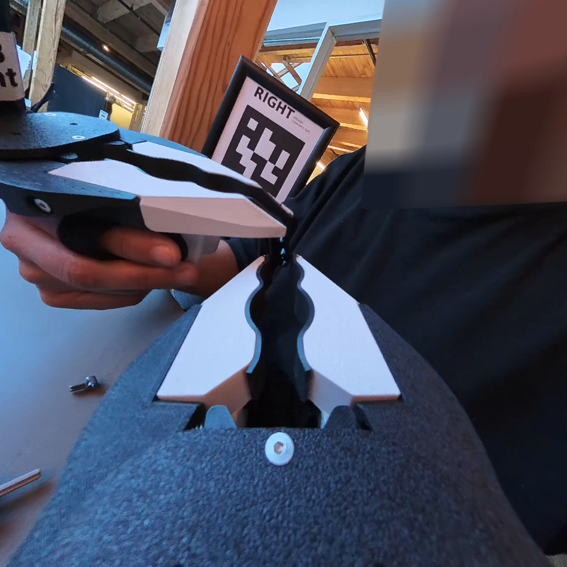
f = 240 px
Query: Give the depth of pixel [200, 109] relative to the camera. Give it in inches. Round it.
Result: 25 inches
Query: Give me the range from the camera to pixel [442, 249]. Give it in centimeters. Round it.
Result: 24 centimeters
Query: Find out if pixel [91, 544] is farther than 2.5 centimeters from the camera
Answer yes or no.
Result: yes
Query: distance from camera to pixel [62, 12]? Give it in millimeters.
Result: 3149 millimeters
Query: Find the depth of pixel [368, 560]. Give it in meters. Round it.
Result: 0.04 meters
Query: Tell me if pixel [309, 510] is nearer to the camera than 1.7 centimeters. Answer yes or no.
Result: no
